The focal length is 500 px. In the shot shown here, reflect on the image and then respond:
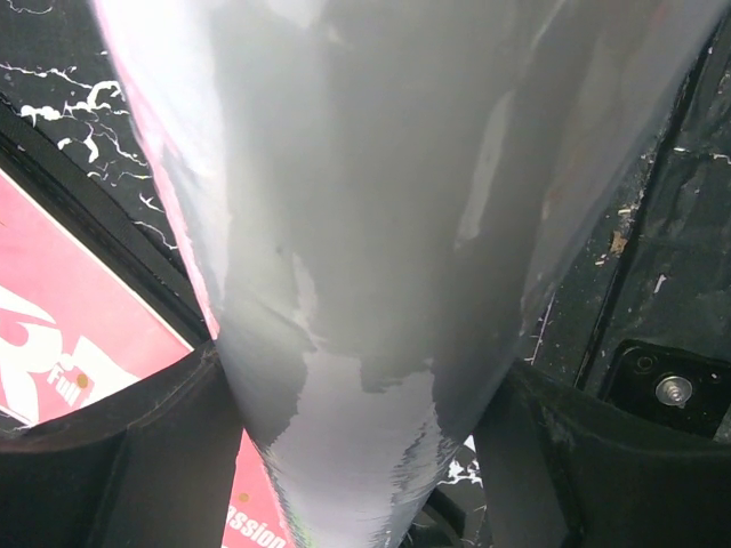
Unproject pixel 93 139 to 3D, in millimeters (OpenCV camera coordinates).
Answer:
(-175, -86, 317)

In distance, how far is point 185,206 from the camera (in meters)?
0.06

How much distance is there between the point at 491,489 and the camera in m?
0.12

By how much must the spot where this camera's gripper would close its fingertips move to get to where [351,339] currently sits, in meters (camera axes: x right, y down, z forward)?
(0.001, -0.010, -0.082)

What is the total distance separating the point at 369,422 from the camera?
0.277ft

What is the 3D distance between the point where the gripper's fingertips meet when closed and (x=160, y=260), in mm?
231

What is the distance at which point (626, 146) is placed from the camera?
5.6 cm

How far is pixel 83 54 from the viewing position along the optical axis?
0.30 meters

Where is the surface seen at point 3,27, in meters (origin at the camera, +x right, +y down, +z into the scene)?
(-0.223, -0.152, 0.303)

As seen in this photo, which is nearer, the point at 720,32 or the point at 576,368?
the point at 720,32

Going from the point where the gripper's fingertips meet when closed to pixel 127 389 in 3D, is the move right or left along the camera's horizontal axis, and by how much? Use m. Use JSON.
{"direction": "left", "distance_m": 0.044}

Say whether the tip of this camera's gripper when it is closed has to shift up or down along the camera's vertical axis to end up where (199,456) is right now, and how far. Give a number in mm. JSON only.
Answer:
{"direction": "down", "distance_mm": 18}

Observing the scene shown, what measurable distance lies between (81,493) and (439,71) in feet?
0.20

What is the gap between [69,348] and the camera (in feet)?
1.18

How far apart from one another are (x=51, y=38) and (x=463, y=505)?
0.41 metres

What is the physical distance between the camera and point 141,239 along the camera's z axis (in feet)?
1.09

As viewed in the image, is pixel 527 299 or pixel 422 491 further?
pixel 422 491

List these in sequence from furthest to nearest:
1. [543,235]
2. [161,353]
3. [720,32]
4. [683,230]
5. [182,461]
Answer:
[161,353] → [683,230] → [720,32] → [182,461] → [543,235]

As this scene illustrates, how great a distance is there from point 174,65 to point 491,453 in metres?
0.10

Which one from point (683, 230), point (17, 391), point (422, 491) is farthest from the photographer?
point (17, 391)

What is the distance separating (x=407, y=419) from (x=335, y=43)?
62mm

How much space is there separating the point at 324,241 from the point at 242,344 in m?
0.03

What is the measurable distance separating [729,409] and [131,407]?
1.123 feet

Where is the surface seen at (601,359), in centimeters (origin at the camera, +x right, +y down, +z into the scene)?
(14.8, 5.4, 30.9)

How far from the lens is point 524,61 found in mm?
45

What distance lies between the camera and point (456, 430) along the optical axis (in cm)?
10.1

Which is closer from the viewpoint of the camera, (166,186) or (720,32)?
(166,186)
